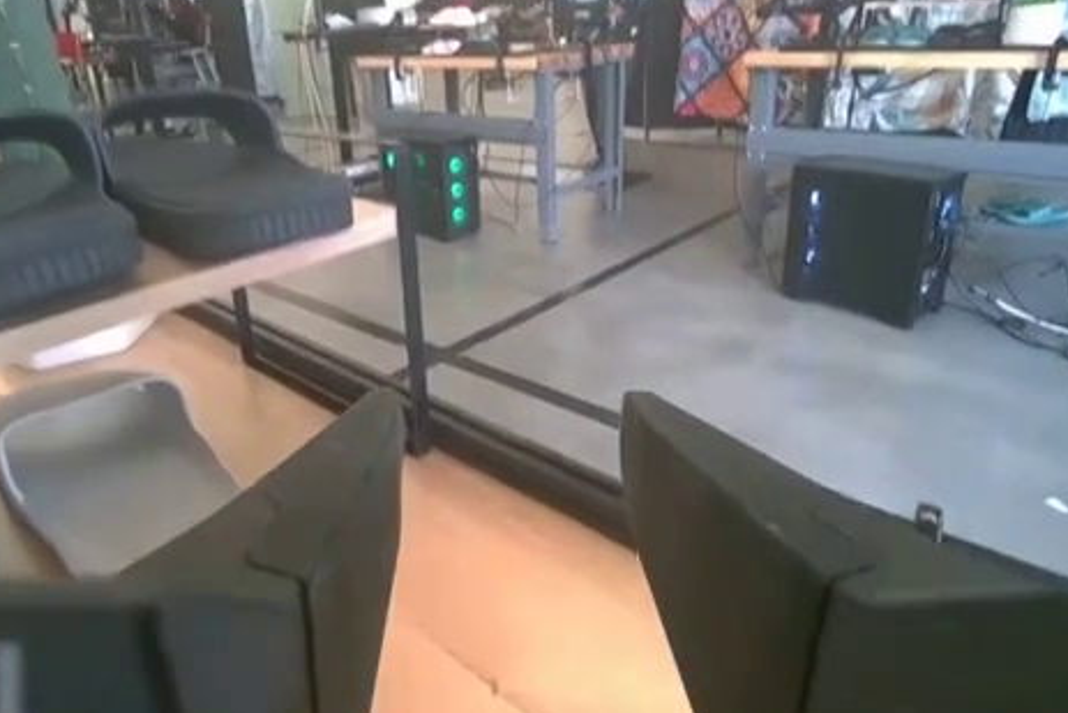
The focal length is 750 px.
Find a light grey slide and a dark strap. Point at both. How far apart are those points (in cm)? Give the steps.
Light grey slide: at (111, 474), depth: about 41.1 cm
Dark strap: at (229, 107), depth: about 41.2 cm
Gap in the image plane: about 21.2 cm
Depth gap = 41.2 - 41.1 = 0.1 cm
Straight-line distance = sqrt(gap in the image plane^2 + depth gap^2) = sqrt(21.2^2 + 0.1^2) = 21.2 cm
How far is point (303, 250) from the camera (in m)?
0.348
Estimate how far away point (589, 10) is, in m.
3.727
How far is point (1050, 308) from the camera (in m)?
2.433
